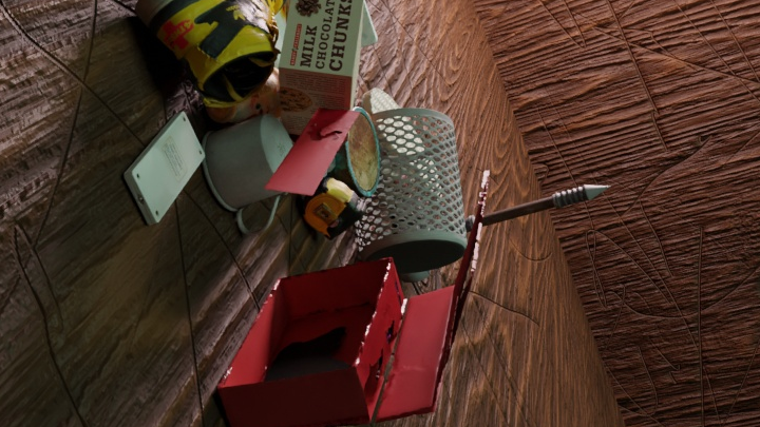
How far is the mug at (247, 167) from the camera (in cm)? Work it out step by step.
Endpoints: (249, 119), (248, 234)
True span ≈ 11.5 cm
Span in the image = √((249 - 248)² + (234 - 119)²) = 115 px
Focal length ≈ 970 px
Depth = focal length × true span / span in the image = 970 × 11.5 / 115 = 97.0 cm
